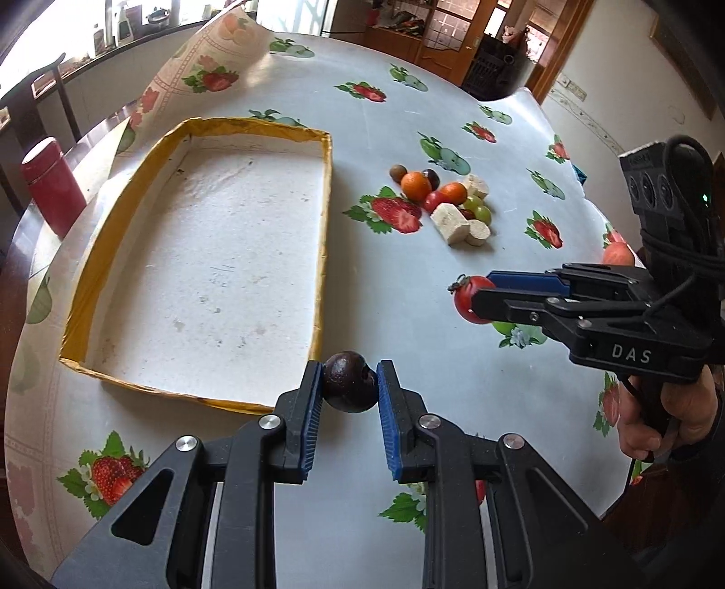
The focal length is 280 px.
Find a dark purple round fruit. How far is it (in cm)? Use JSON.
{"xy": [348, 381], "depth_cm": 11.0}
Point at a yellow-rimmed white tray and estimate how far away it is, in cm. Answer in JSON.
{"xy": [324, 218], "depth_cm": 21.3}
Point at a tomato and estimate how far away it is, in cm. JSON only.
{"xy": [466, 301], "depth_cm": 16.2}
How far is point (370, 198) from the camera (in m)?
0.302
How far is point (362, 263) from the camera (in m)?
0.253
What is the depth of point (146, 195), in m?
0.215
